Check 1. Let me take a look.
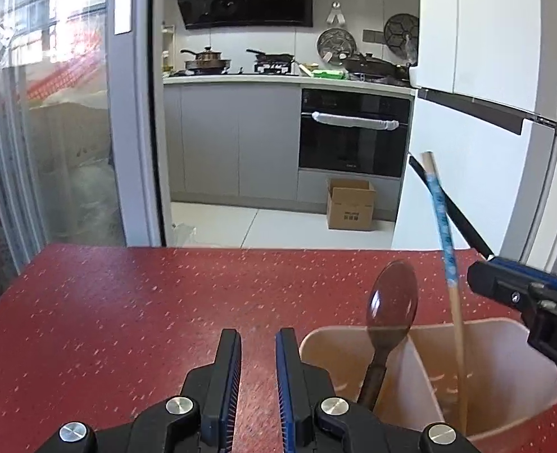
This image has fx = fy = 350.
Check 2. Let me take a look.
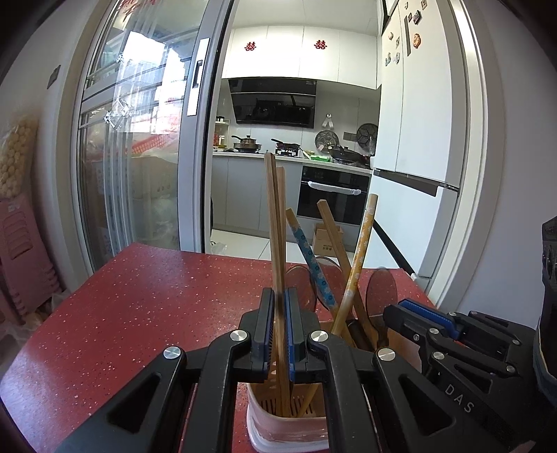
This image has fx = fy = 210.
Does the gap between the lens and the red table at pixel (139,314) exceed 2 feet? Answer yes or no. No
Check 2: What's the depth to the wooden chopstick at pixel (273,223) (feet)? 0.4 feet
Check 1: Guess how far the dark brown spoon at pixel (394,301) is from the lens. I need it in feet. 0.6 feet
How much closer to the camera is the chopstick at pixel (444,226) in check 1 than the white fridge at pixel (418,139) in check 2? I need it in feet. 1.3 feet
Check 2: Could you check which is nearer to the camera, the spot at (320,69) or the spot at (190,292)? The spot at (190,292)
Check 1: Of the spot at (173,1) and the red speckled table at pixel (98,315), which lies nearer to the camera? The red speckled table at pixel (98,315)
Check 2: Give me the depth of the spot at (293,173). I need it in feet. 5.8 feet
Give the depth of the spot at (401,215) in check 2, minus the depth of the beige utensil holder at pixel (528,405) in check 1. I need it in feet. 1.9 feet
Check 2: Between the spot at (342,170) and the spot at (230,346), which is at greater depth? The spot at (342,170)
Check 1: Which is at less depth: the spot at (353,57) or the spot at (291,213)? The spot at (353,57)
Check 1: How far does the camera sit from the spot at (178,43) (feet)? 6.9 feet
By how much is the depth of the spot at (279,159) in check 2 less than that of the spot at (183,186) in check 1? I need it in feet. 1.0 feet
